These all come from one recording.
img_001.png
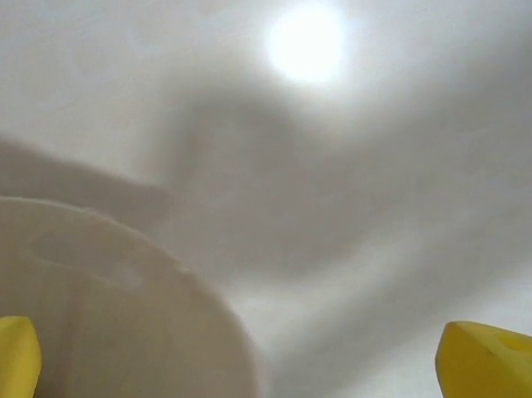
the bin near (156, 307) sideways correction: left by 0.065 meters
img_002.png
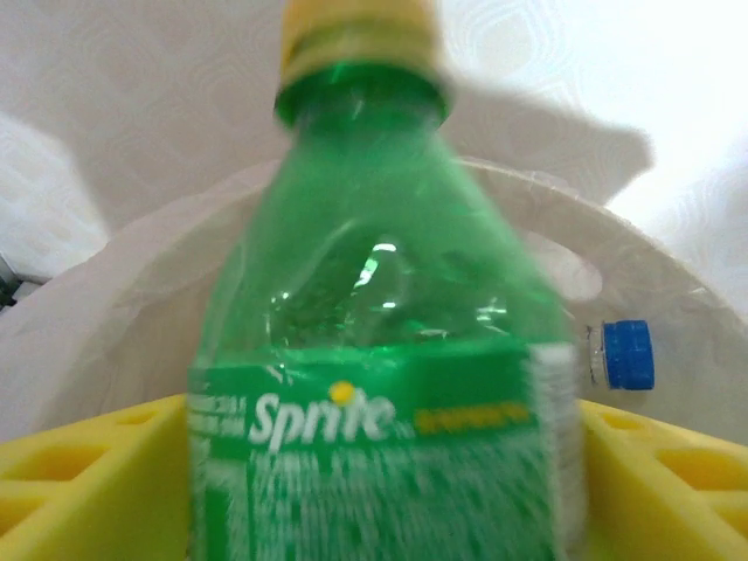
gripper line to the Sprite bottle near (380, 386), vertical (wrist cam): up by 0.027 meters
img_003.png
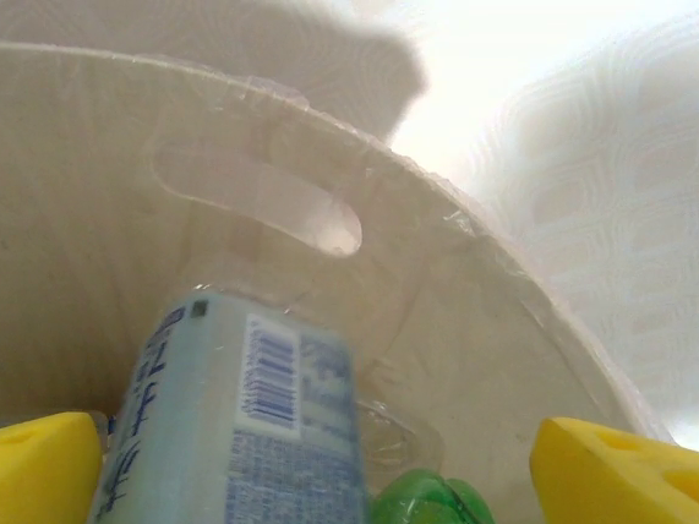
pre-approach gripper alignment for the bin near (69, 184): left by 0.096 meters / up by 0.019 meters
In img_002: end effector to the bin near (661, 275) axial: 0.112 meters
